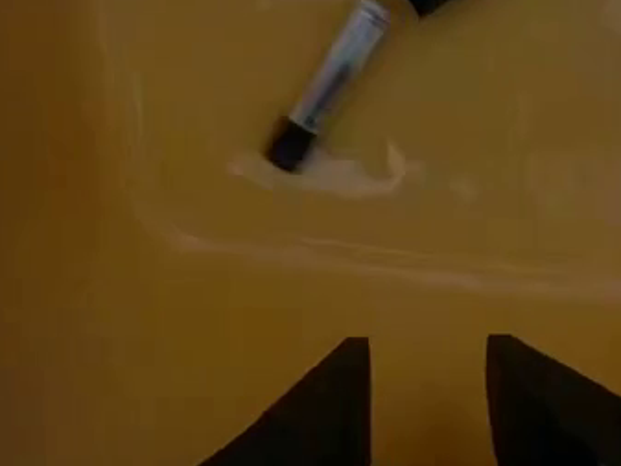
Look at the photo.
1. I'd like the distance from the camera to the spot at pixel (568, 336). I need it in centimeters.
14.4 centimeters
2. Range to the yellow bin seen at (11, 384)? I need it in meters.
0.115 meters
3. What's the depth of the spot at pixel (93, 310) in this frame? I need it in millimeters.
136 millimeters
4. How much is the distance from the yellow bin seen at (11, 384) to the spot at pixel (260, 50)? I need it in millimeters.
88 millimeters
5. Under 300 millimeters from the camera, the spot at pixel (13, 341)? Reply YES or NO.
YES
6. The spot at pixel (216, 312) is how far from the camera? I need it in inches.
5.8 inches
